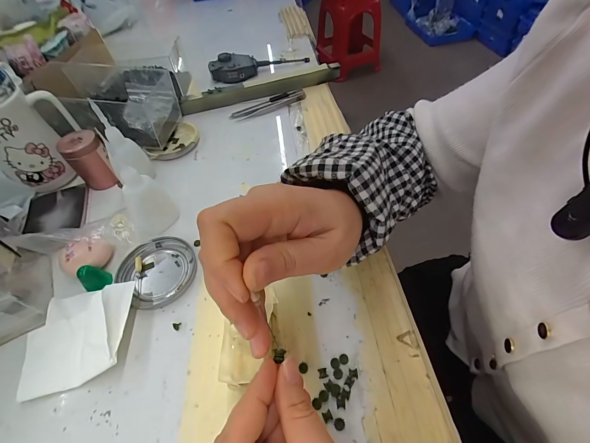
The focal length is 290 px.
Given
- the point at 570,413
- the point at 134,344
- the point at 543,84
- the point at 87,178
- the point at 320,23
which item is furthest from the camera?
the point at 320,23

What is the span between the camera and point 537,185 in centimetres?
20.8

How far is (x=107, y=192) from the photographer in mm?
385

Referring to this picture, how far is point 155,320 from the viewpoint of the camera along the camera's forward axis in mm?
273

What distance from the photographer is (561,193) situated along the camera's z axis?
193 mm

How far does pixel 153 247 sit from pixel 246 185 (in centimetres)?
13.3

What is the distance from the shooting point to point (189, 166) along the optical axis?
41.2cm

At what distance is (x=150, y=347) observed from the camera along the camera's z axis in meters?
0.257

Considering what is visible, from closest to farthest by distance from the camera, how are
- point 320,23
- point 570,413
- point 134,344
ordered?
point 570,413 → point 134,344 → point 320,23

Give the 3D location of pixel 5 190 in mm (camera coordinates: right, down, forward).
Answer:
(-363, -39, 363)

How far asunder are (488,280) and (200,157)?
0.372 m

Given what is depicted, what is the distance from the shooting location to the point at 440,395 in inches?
8.74

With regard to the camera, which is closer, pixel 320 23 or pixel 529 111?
pixel 529 111

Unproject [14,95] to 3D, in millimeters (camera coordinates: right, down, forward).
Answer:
(-319, -143, 330)

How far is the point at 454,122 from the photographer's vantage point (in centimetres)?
28.1

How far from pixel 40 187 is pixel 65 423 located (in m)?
0.299

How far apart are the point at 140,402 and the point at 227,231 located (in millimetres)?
194

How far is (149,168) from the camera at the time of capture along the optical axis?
1.296 feet

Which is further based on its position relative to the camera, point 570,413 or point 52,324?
point 52,324

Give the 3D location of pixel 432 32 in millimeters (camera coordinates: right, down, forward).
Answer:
(1062, -1454, 2238)

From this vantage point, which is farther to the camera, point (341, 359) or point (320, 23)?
point (320, 23)

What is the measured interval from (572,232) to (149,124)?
1.488ft

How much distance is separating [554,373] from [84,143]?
491 millimetres
